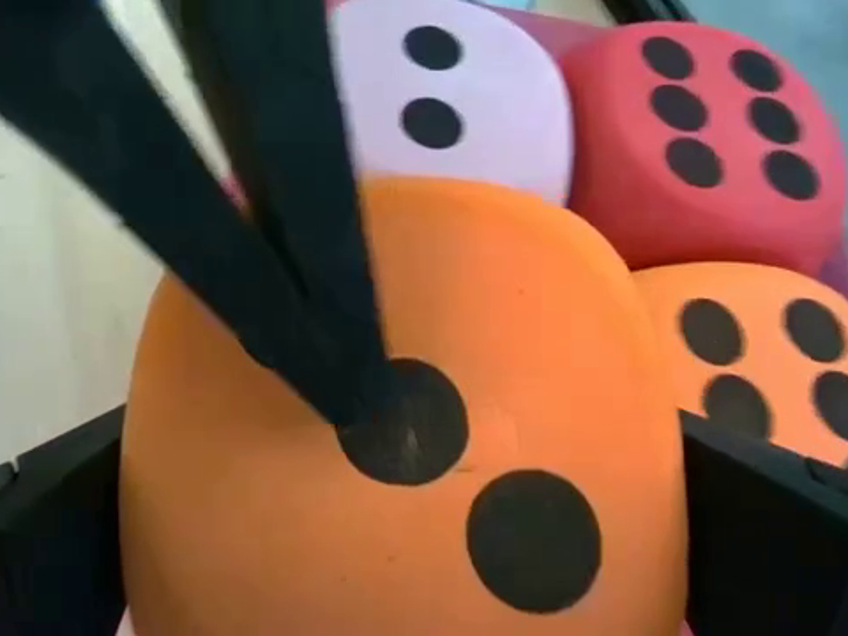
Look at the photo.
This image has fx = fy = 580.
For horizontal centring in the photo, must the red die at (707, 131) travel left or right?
left

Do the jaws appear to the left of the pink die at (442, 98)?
yep

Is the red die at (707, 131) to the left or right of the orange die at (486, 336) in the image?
right

